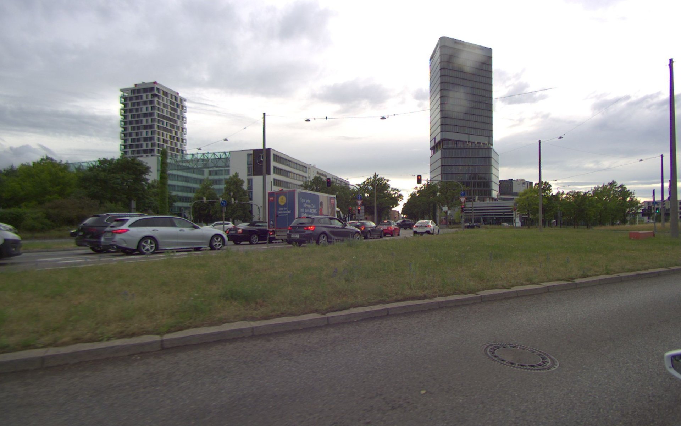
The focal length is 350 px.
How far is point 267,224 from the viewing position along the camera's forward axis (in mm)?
20174

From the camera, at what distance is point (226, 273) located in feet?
20.8

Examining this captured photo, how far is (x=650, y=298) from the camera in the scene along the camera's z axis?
6.25 m

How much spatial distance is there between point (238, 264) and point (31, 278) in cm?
336

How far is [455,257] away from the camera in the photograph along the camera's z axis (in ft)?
31.4

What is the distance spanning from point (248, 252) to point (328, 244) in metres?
3.30

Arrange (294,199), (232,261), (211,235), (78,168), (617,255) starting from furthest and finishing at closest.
(78,168), (294,199), (211,235), (617,255), (232,261)

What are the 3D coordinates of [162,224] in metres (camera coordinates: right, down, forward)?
(-6.94, 0.35, 13.41)

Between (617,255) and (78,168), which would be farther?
(78,168)

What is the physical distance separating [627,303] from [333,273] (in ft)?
16.7

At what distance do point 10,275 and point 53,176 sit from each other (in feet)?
230

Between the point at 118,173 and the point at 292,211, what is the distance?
164ft

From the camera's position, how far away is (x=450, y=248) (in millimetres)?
11590

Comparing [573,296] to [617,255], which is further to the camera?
[617,255]

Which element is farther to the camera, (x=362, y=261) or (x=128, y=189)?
(x=128, y=189)

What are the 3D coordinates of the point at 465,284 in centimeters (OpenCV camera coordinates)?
(226, 123, 648)

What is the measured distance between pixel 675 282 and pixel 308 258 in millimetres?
8469

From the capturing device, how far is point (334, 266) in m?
6.57

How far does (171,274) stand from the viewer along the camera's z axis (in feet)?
20.9

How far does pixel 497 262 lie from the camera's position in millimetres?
8818

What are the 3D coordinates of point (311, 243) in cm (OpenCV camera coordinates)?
(-116, 99, 1287)

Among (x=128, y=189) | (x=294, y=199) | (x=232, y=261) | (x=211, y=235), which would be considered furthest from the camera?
(x=128, y=189)

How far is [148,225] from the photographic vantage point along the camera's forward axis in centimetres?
1299
